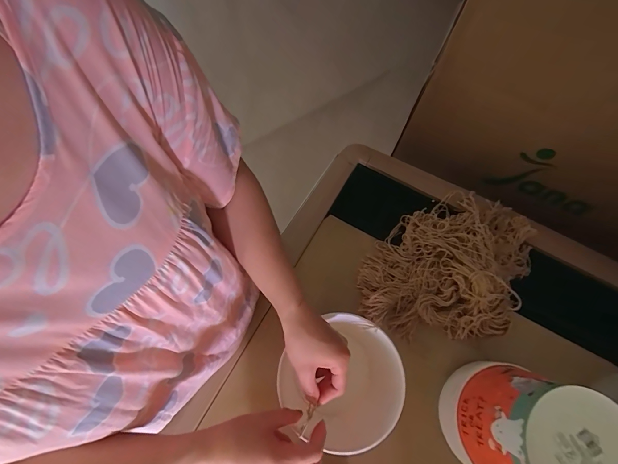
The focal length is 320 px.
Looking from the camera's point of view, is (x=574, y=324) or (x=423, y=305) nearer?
(x=423, y=305)

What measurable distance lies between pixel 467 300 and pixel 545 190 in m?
0.364

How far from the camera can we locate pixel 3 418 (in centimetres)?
20.8

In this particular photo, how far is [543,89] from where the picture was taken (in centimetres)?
51.4

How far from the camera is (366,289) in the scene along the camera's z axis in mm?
565

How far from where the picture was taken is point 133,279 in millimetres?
250

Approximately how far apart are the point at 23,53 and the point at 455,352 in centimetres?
63.7

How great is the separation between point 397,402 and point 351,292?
20.9 centimetres

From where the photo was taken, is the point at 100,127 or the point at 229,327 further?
the point at 229,327

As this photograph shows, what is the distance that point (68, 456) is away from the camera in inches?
11.67

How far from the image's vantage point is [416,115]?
742mm

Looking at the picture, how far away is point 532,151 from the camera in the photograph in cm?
61.5

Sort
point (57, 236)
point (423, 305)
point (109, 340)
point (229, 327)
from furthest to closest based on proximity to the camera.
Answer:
point (423, 305), point (229, 327), point (109, 340), point (57, 236)

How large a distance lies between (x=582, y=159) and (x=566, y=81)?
0.595 ft

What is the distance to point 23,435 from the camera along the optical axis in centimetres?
22.2

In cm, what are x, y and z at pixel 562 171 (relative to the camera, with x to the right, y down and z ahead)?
(50.0, -11.9, 62.2)

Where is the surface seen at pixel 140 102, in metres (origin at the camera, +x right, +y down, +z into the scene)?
(-0.120, -0.092, 0.224)

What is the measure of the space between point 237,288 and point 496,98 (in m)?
0.571

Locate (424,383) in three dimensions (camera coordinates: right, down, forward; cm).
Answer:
(19.7, 25.9, 53.9)

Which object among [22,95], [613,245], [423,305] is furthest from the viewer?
[613,245]

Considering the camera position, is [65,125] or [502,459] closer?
[65,125]

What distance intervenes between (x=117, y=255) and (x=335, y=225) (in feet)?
1.438

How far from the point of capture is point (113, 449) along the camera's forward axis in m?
0.310
